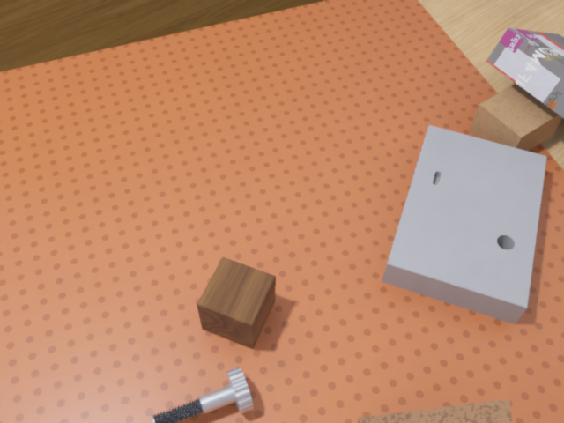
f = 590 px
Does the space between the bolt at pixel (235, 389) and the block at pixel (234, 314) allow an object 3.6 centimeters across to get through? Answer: No.
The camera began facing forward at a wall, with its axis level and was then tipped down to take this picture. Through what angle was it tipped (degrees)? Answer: 54°.
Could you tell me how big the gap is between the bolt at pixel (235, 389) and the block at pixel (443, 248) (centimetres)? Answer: 10.9 centimeters.
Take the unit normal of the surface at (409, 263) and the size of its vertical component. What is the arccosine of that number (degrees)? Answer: 0°.
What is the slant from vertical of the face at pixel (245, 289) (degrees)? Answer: 90°.
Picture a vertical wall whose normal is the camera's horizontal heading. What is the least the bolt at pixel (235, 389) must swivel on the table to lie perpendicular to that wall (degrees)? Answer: 66°.
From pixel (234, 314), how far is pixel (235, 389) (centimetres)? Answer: 4.0 centimeters.
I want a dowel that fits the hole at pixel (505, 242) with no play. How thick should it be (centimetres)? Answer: 1.1 centimeters.
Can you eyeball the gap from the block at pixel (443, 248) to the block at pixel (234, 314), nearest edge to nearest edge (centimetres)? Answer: 7.0 centimeters.
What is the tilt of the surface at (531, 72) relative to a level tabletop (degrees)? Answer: 64°.
